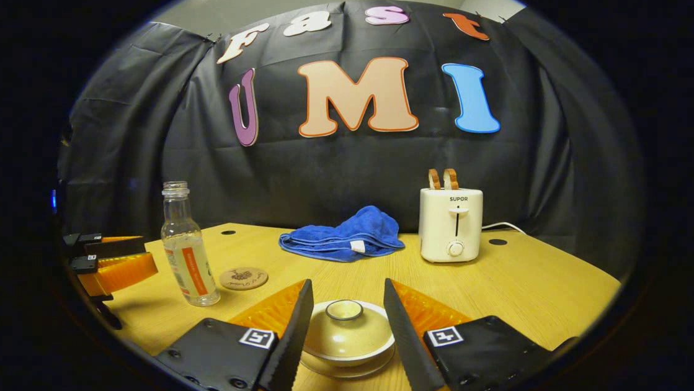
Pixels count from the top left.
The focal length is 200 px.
Compute the depth of the surface at (258, 127) in camera coordinates. Reply in plain English. -> Estimated at 0.609 m.
Compute the depth of the white toaster at (451, 224) in camera coordinates. Reply in plain English. -> Estimated at 0.365 m.
Compute the depth of the round coaster at (244, 278) in camera coordinates. Reply in plain English. -> Estimated at 0.297 m.
Compute the depth of the teacup lid at (345, 332) in camera coordinates. Reply in plain English. -> Estimated at 0.110 m.
Compute the depth of the surface at (301, 196) in camera coordinates. Reply in plain English. -> Estimated at 0.693 m.
Compute the depth of the surface at (329, 197) in camera coordinates. Reply in plain English. -> Estimated at 0.677 m.
Given 0.3 m, is the blue cloth at (343, 238) nearer the camera than that? Answer yes or no. -> No
Depth estimate for the surface at (272, 153), please. Reply in plain English. -> Somewhere near 0.669 m.
